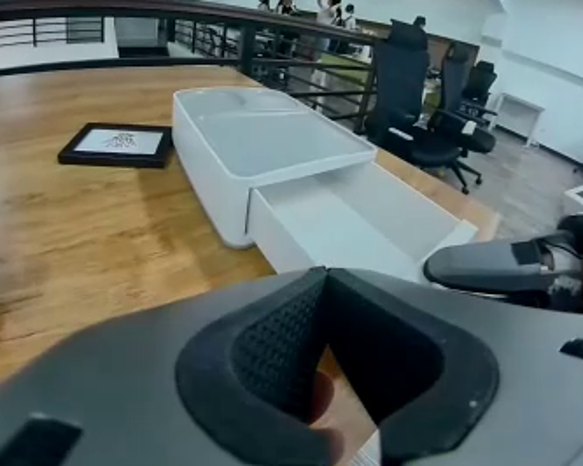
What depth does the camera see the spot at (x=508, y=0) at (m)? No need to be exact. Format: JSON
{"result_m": 2.35}
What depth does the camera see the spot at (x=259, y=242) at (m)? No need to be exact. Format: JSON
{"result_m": 0.25}
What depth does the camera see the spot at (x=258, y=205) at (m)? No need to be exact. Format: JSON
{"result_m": 0.23}
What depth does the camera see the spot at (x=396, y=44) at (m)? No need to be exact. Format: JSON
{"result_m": 1.31}
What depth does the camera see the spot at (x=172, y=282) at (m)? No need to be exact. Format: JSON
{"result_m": 0.24}
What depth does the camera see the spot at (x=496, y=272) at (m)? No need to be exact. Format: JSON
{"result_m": 0.15}
